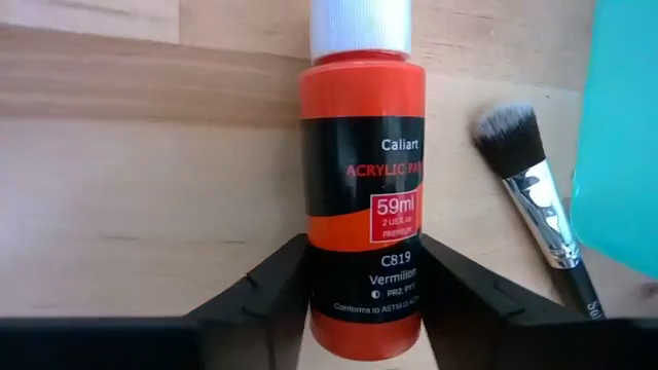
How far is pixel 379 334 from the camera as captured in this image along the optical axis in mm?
86

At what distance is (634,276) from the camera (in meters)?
0.151

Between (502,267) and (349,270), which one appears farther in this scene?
(502,267)

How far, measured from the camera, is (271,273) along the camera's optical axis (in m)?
0.075

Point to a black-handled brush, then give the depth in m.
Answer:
[535,195], 0.124 m

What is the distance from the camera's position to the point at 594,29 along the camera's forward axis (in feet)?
0.413

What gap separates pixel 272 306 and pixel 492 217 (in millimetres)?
96

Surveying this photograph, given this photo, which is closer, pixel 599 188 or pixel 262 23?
pixel 262 23

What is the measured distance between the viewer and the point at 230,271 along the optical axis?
4.02 inches

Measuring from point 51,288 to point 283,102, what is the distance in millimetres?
82

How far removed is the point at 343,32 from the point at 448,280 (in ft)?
0.203

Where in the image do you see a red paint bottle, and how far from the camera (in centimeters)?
(359, 154), 7.7 centimeters

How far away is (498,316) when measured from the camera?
5.9 cm

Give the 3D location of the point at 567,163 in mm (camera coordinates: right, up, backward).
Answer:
(93, 10, -131)

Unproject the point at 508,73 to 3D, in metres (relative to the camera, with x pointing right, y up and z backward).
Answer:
(0.063, 0.041, -0.117)

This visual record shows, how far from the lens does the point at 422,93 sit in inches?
3.25

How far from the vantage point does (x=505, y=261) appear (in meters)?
0.130

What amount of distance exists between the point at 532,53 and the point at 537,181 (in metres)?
0.046

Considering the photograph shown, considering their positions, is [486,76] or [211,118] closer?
[211,118]
